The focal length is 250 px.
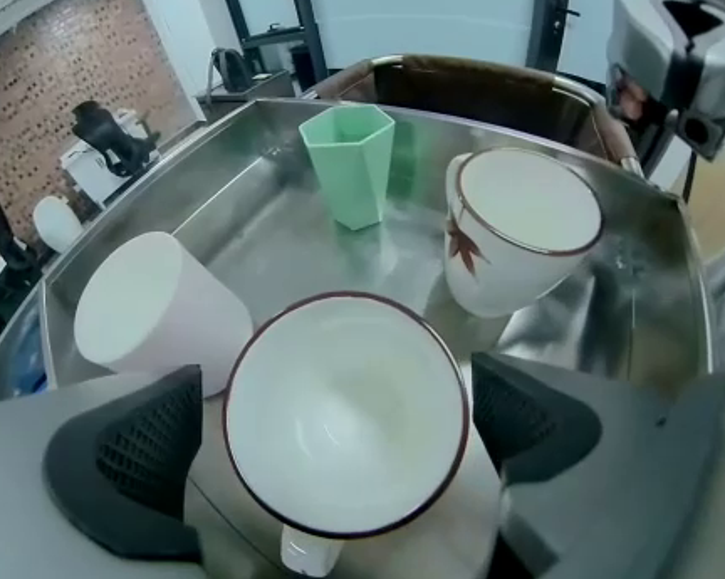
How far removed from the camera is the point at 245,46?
5.341 feet

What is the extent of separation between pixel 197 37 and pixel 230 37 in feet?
1.122

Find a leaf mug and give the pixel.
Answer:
(521, 230)

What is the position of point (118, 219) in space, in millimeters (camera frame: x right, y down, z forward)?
(-268, -67, 200)

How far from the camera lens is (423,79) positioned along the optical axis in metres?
0.381

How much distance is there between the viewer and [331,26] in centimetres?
129.2

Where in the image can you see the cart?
(220,215)

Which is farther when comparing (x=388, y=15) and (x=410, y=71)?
(x=388, y=15)

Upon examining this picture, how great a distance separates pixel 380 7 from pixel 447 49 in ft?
1.851

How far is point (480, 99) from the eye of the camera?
360 millimetres

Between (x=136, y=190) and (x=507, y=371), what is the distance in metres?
0.357

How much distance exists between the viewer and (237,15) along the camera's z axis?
1370mm

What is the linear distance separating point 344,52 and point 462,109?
6.168ft

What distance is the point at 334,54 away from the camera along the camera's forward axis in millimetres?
1498

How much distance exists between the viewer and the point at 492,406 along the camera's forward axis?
0.094 metres

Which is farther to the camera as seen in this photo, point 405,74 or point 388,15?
point 388,15

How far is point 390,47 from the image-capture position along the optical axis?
131.6 centimetres

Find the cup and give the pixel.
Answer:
(343, 395)

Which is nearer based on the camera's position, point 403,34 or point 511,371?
point 511,371

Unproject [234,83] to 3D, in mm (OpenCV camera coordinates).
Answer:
(-951, -1514, 1349)
